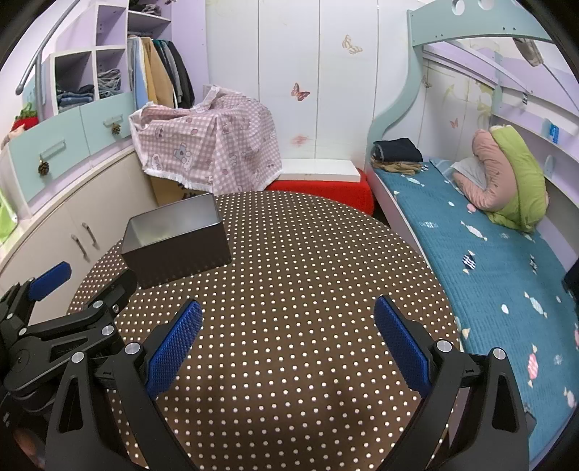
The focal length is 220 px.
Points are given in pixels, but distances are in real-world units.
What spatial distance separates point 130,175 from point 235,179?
505 millimetres

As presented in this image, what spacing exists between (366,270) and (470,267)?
2.244 feet

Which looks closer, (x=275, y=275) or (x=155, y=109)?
(x=275, y=275)

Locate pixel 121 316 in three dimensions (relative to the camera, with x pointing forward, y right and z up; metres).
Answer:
(0.227, -0.217, -0.099)

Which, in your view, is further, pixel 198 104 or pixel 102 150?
pixel 198 104

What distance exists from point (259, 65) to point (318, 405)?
5.441ft

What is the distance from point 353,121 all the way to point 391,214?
75.7cm

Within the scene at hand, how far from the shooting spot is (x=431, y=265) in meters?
0.687

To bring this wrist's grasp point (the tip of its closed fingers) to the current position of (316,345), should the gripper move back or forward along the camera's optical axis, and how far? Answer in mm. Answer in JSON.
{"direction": "forward", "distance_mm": 79}

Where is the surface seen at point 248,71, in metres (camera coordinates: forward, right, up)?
(1.174, -0.244, 1.145)

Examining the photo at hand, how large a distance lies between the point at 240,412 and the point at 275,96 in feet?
5.274

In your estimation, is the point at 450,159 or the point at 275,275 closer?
the point at 275,275

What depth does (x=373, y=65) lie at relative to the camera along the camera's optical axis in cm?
106.9

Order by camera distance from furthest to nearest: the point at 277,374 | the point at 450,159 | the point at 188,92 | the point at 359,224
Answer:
the point at 450,159 > the point at 188,92 > the point at 359,224 > the point at 277,374

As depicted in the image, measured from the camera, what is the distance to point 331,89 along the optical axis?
1.233m

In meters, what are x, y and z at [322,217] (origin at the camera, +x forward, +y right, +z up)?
(0.383, 0.065, 0.042)

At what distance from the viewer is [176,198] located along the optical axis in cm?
101.4

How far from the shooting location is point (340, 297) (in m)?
0.252

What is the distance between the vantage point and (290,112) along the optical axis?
1.363 m

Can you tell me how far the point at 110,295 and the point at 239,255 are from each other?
0.219m

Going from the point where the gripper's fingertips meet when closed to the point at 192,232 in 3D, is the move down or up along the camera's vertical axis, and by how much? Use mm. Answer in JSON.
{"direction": "up", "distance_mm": 48}

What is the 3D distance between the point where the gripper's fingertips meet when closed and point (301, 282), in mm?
146

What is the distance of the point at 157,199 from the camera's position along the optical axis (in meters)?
1.027

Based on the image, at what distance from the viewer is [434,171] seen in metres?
1.331

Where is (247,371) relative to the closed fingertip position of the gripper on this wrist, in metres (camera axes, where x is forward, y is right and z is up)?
(0.058, -0.037, -0.087)

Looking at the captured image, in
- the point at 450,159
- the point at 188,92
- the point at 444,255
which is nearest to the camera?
the point at 444,255

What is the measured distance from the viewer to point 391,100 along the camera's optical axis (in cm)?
121.0
